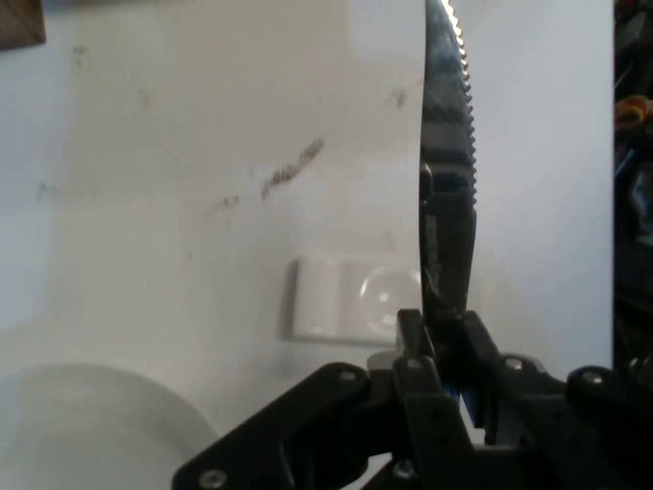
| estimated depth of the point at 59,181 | 0.34 meters |
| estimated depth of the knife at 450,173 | 0.16 meters |
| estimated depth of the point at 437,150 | 0.16 meters |
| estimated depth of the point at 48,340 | 0.33 meters |
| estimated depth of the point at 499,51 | 0.36 meters |
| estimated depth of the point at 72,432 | 0.32 meters |
